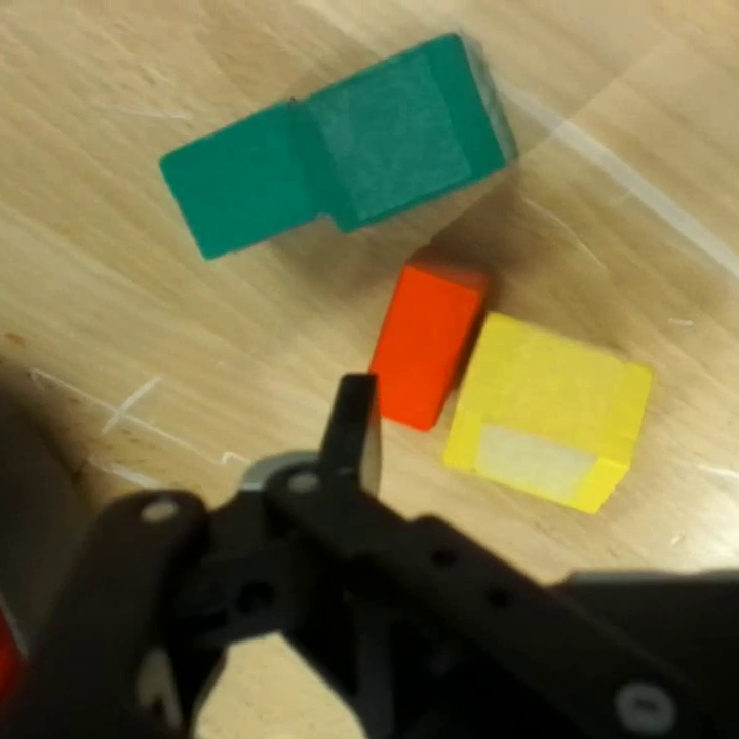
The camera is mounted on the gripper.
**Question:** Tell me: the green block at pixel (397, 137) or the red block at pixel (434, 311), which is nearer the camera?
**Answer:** the green block

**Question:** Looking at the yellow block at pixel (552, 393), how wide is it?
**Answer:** roughly 39mm

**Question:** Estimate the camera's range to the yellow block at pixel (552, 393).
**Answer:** roughly 165mm

